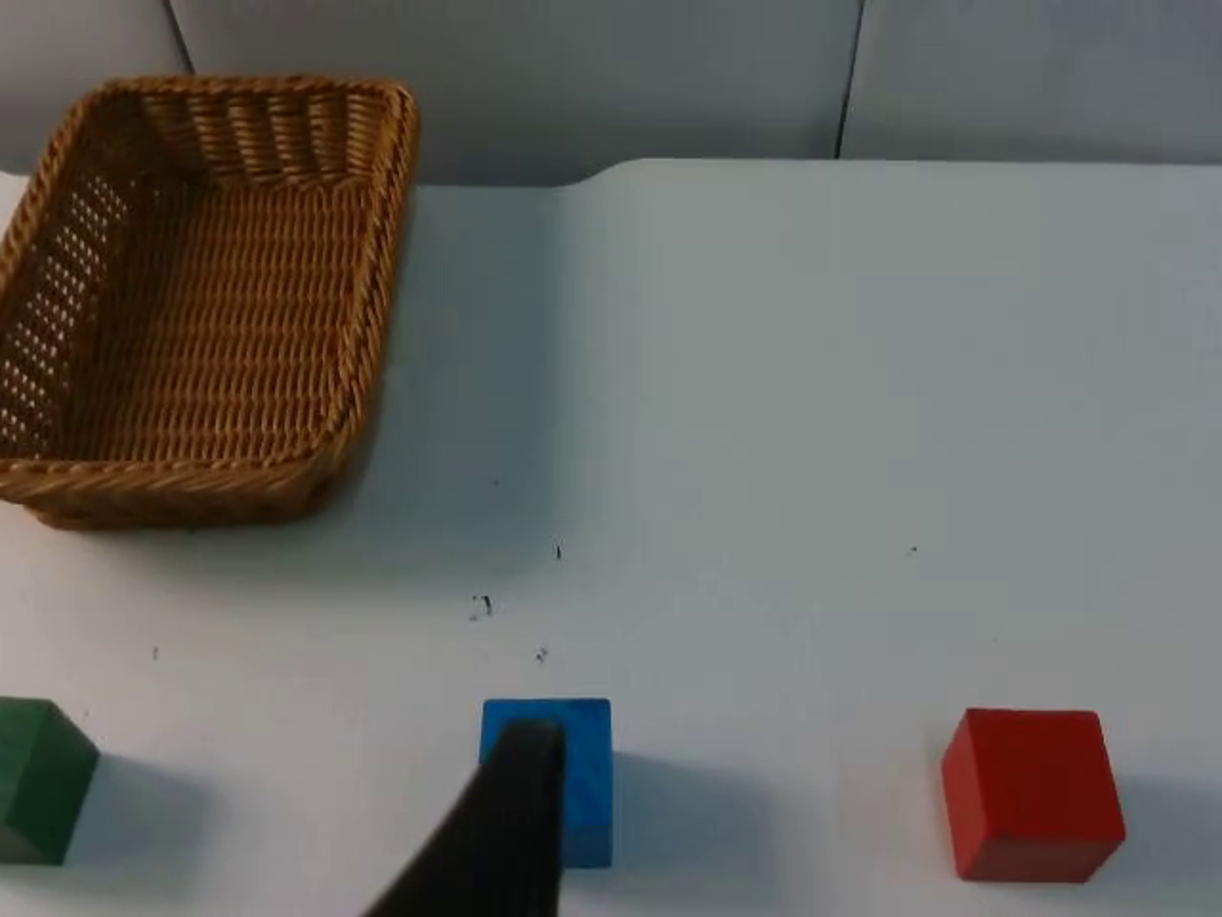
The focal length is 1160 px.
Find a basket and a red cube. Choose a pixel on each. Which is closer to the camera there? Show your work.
Basket: at (180, 480), depth ≈ 49.1 cm
Red cube: at (1033, 793), depth ≈ 41.6 cm
Depths: 41.6 < 49.1
Answer: red cube
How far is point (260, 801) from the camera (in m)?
0.475
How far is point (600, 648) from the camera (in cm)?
51.4
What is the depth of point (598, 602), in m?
0.528
